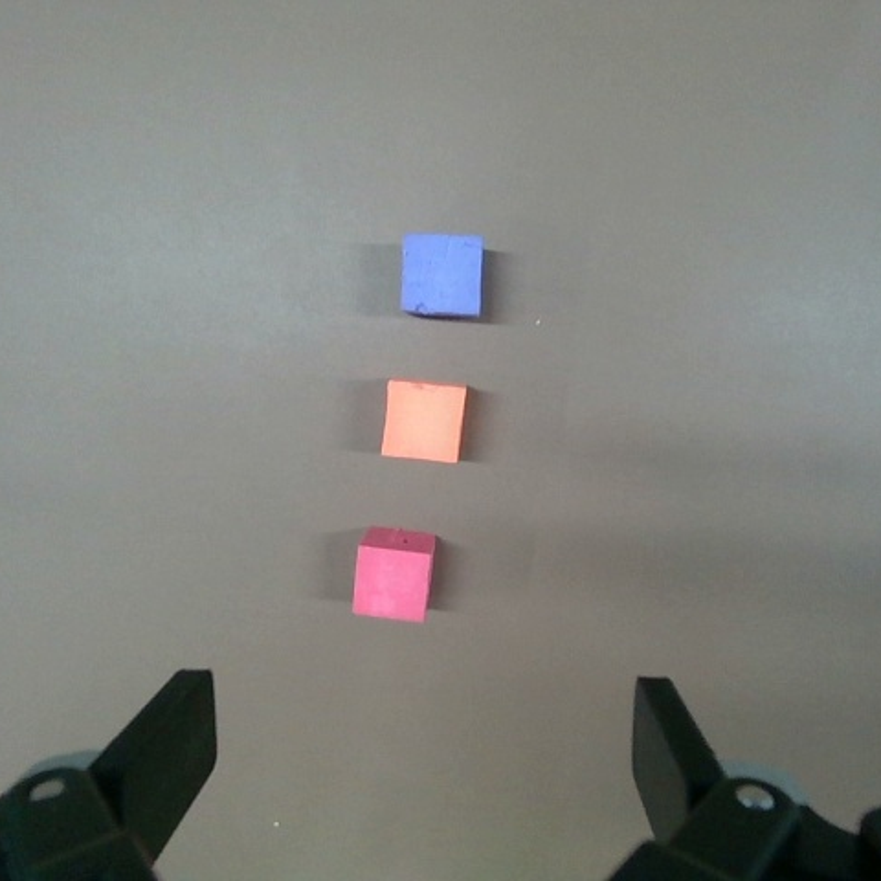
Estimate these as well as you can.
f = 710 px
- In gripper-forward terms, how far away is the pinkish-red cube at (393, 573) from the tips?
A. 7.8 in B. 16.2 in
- B
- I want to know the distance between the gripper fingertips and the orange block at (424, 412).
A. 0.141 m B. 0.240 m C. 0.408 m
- C
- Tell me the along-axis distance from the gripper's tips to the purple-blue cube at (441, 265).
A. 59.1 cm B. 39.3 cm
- B
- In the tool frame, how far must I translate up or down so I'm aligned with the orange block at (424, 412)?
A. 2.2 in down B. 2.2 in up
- B
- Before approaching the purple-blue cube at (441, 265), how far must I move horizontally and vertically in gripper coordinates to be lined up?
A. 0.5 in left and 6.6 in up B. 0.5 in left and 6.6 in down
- A
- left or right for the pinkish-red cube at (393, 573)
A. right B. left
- B
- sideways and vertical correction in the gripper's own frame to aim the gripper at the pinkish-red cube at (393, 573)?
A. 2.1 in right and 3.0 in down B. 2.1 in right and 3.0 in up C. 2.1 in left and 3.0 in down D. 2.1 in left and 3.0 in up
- C
